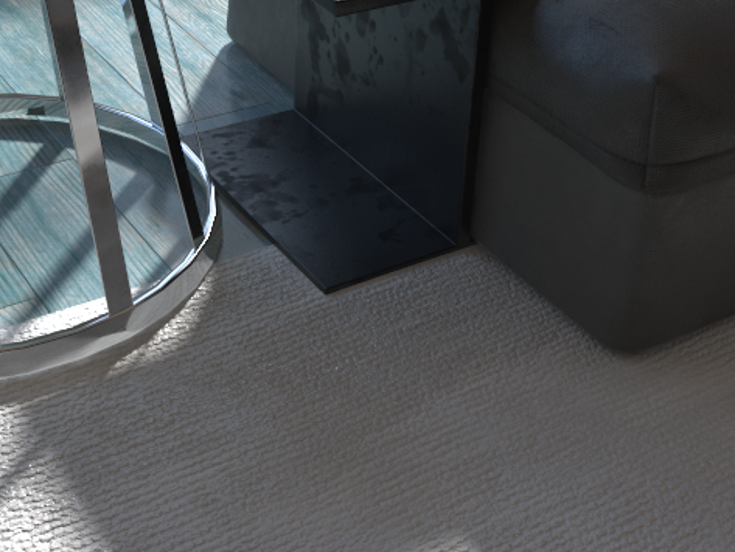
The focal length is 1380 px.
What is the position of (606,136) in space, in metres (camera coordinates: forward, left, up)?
(1.49, -0.26, 0.15)

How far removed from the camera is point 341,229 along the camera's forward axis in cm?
179

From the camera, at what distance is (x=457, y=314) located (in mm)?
1658

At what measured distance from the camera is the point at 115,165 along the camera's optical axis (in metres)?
1.92

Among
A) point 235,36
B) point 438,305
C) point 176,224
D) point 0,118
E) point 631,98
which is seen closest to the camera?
point 631,98

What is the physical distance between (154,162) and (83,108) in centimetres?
46

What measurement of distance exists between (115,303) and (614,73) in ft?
2.01

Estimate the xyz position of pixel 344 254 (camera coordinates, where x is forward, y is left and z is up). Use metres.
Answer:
(1.74, 0.03, 0.03)

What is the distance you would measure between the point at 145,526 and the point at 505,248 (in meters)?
0.59

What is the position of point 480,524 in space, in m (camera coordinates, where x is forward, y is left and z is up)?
(1.37, -0.11, -0.24)

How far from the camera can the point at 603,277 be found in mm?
1566

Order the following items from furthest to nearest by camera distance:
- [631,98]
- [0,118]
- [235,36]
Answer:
[235,36] > [0,118] > [631,98]

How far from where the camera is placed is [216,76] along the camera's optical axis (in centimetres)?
215

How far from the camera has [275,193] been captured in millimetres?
1852

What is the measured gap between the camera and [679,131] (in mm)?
1462

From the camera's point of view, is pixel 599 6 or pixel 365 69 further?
pixel 365 69

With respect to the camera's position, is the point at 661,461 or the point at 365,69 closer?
the point at 661,461

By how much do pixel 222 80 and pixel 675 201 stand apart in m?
0.89

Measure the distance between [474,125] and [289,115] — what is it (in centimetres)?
44

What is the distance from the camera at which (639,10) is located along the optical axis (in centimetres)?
151

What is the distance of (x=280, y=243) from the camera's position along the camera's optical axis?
1.76 m

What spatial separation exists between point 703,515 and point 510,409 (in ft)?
0.79

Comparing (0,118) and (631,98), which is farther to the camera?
(0,118)
